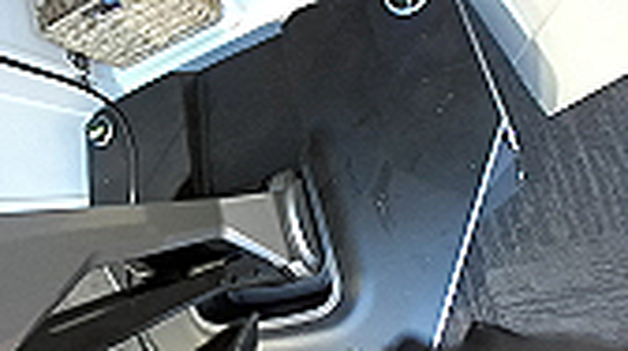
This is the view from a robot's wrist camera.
How far into the scene is point column 353, row 24, counting from the camera (m)? Just the number. 0.443
How far apart are point column 87, row 154 and point column 375, row 98 in real space, point to point (m)? Just the number. 0.523
What's the z-distance of point column 256, row 229 from the camera (m)? Just the number. 0.300
Find the real distance, not the image one, between point column 61, row 117 and point column 551, row 177. Use m. Just the number. 0.968
What's the camera's distance to point column 375, row 98 (m)? Just the number. 0.417
Between point column 551, row 177 and point column 371, row 76, which is at greater depth? point column 551, row 177
